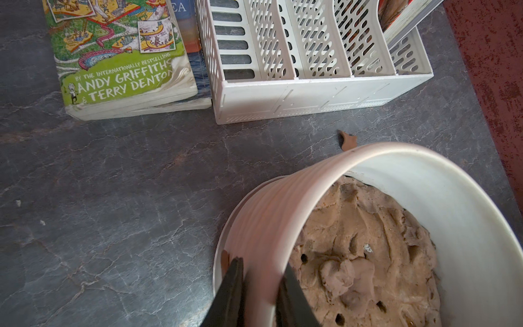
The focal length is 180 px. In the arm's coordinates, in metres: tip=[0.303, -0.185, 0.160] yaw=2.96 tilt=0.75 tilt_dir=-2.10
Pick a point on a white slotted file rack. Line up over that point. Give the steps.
White slotted file rack: pixel (311, 96)
Where the gripper would land: (259, 266)
Gap right in the image ≈ 0.099 m
Gap up in the image ≈ 0.163 m
Image right, in the arm's axes = (cos(yaw), sin(yaw)) = (cos(2.96), sin(2.96)) = (-0.984, 0.181)
Image up, in the arm's axes = (-sin(yaw), cos(yaw)) = (-0.181, -0.984)
Move = gap right × image right + gap up × image up = 0.099 × (-0.984, 0.181) + 0.163 × (-0.181, -0.984) = (-0.127, -0.142) m
New position = tip + move = (0.303, -0.185) + (-0.127, -0.142) = (0.176, -0.327) m
Distance to move = √((-0.127)² + (-0.142)²) = 0.191 m
Lined up before moving (within 0.02 m)? 0.191 ≥ 0.02, so no
